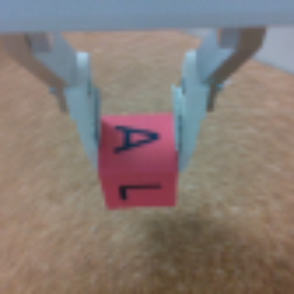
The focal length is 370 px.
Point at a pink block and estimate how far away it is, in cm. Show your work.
Pixel: (141, 162)
Edge pixels: (98, 163), (175, 158)
Size in pixels = √((175 - 98)² + (163 - 158)²) = 77 px
Real size ≈ 3.6 cm
Depth = focal length × real size / size in pixels = 370 × 3.6 / 77 = 17.3 cm
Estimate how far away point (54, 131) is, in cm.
30.6
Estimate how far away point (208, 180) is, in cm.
25.1
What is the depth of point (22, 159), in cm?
29.0
